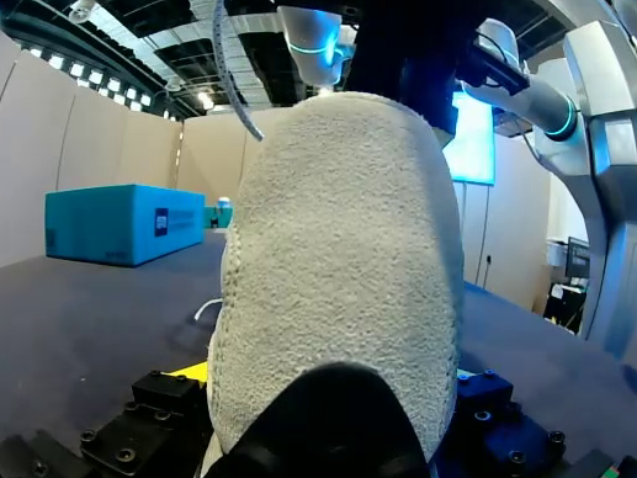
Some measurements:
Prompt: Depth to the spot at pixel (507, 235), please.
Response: About 2091 mm

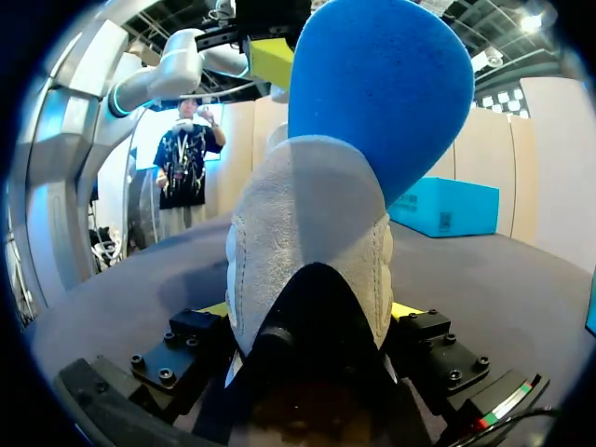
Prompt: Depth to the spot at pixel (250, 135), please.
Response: About 1857 mm

